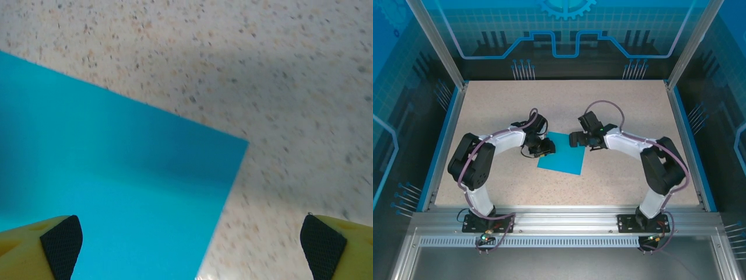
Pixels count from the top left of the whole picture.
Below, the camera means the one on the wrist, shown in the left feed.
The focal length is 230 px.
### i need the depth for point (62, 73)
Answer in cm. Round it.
It's 16cm away.

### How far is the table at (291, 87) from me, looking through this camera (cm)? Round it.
It's about 14cm away.

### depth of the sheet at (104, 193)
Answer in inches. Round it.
Close to 6in.

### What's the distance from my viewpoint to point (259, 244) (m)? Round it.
Close to 0.14m.

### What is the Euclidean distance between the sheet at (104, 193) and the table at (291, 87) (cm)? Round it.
~14cm

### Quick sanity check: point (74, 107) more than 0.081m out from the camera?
Yes

